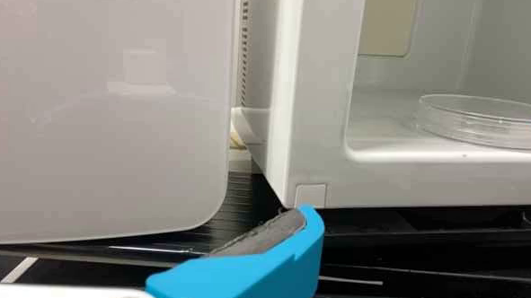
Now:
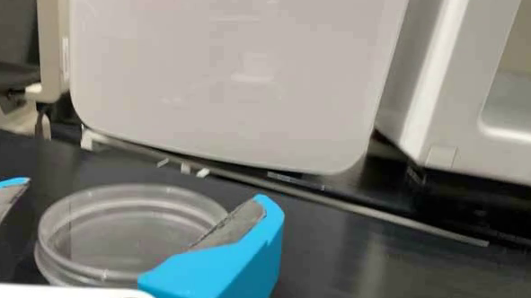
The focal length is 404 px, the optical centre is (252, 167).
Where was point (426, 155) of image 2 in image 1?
[293, 196]
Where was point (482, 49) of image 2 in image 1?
[331, 61]
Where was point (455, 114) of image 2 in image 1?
[317, 143]
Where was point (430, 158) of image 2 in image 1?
[299, 200]
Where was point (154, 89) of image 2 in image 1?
out of view
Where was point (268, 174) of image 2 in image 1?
[109, 247]
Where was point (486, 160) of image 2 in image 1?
[361, 190]
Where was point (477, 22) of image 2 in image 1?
[320, 28]
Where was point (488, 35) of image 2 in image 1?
[335, 43]
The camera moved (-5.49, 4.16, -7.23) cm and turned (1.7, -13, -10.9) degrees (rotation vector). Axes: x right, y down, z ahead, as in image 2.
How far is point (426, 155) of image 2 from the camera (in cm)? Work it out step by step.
In image 1: (293, 196)
Lens distortion: small
Corrected for the turn = (293, 196) rotated by (-1.7, 13, 10.9) degrees = (381, 226)
Shift in y = 226 - 155 = 71 px
Pixels from centre = 226 - 167 = 59 px
Depth = (focal length * move down - pixels from centre * move ahead) / shift = (404 * 4.16 - 59 * (-7.23)) / 71 = (1680.64 - (-426.57)) / 71 = 2107.21 / 71 = 29.7 cm
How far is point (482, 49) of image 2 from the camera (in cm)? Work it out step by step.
In image 1: (331, 61)
Lens distortion: small
Corrected for the turn = (331, 61) rotated by (-1.7, 13, 10.9) degrees = (451, 93)
Shift in y = 93 - 49 = 44 px
Pixels from centre = 93 - 167 = -74 px
Depth = (focal length * move down - pixels from centre * move ahead) / shift = (404 * 4.16 - (-74) * (-7.23)) / 44 = (1680.64 - 535.02) / 44 = 1145.62 / 44 = 26.0 cm
